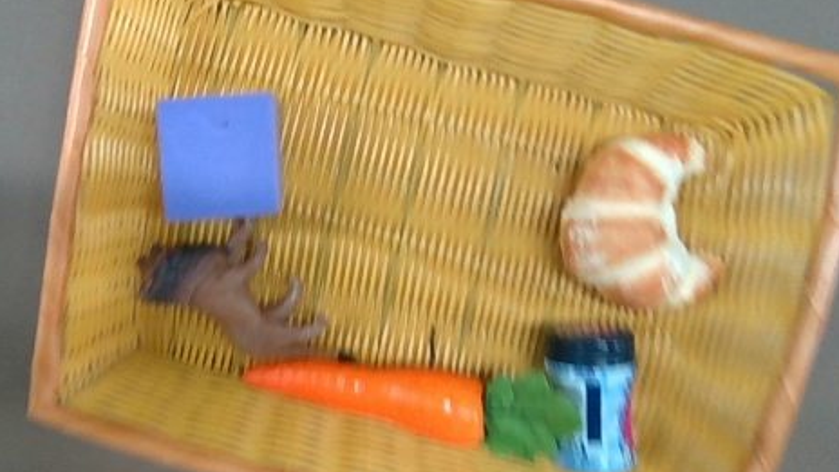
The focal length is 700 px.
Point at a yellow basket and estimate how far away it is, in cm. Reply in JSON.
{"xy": [447, 89], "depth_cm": 40.4}
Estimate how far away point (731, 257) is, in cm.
38.9
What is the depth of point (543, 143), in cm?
40.5
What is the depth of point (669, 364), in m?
0.411
